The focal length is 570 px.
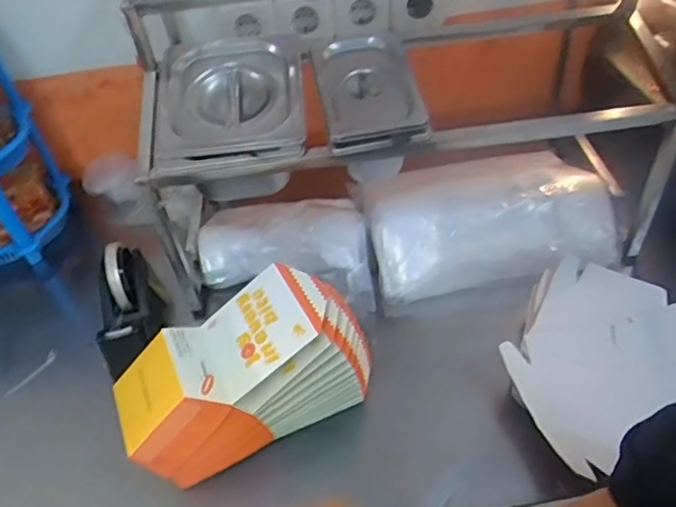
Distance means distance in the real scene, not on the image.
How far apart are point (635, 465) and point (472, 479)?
23.7cm

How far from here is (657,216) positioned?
0.704 m

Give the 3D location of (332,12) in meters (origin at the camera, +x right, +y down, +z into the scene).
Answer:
(-0.008, -0.327, 0.779)

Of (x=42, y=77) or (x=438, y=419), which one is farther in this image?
(x=42, y=77)

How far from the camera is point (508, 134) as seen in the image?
62.2 centimetres

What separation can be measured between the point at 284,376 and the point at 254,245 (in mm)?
219

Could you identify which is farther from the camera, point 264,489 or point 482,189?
point 482,189

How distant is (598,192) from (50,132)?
81.3cm

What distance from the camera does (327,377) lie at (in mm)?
590

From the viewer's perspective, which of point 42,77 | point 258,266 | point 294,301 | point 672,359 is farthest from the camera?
point 42,77

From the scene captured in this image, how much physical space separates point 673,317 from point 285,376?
44.8 centimetres

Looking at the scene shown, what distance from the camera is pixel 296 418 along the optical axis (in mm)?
609

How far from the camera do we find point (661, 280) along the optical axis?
2.482 feet

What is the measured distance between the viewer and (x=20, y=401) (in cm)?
74.9

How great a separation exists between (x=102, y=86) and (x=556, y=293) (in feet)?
2.369

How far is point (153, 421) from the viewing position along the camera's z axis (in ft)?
1.771

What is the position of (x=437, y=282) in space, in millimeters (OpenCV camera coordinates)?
(128, 38, 741)

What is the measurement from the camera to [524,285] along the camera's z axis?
729 millimetres

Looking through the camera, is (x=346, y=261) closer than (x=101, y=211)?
Yes

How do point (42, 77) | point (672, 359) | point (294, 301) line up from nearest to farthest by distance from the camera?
point (294, 301) → point (672, 359) → point (42, 77)

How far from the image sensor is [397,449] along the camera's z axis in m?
0.641

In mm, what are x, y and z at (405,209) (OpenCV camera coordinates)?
(86, -57, 732)

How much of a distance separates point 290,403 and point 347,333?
9.3 centimetres
